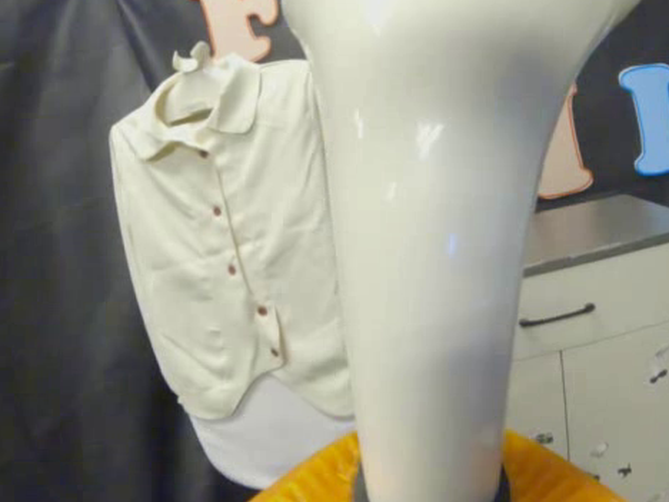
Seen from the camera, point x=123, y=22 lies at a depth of 100.3 centimeters.
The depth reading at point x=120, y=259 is 93.0 centimeters.
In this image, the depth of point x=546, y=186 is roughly 96.3 centimeters.
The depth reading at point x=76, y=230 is 86.4 centimeters.
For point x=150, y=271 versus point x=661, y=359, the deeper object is point x=150, y=271.
